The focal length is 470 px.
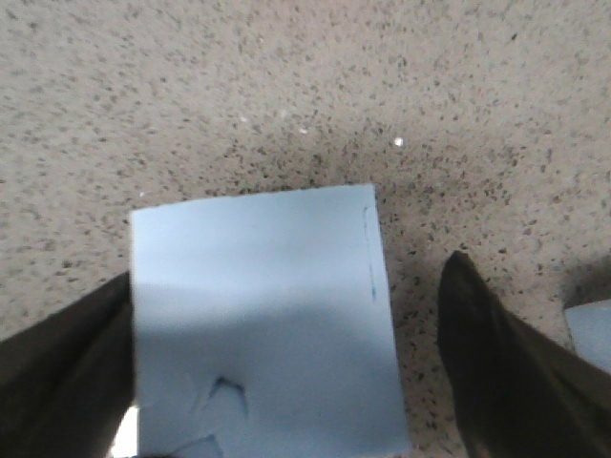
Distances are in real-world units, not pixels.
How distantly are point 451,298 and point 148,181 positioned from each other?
0.391 feet

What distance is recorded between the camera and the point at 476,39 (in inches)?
7.43

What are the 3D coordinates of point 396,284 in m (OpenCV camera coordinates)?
(0.032, 0.027, 0.167)

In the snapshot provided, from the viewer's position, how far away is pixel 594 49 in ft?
0.62

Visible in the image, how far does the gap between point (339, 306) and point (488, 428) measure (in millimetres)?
38

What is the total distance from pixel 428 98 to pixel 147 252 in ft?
0.41

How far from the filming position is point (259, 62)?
186 mm

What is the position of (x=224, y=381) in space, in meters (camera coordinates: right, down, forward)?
(-0.018, 0.038, 0.104)

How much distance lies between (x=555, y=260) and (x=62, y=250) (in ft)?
0.58

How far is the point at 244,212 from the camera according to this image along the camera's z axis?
0.11 m

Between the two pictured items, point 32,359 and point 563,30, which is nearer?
point 32,359

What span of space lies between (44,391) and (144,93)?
13.5 cm

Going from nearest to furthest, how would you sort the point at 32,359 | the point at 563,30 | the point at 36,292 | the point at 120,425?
the point at 32,359 < the point at 120,425 < the point at 36,292 < the point at 563,30

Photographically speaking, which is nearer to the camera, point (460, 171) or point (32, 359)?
point (32, 359)

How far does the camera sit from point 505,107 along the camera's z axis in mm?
182

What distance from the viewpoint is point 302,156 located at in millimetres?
178

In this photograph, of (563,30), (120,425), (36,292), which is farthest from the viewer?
(563,30)

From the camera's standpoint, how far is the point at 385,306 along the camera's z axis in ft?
0.35

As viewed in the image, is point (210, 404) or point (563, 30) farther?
point (563, 30)

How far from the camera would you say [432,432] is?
0.16 meters

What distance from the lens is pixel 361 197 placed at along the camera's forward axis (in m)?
0.11

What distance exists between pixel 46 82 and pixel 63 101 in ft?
0.04

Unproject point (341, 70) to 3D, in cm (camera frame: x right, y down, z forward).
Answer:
(1.4, -5.4, 18.6)
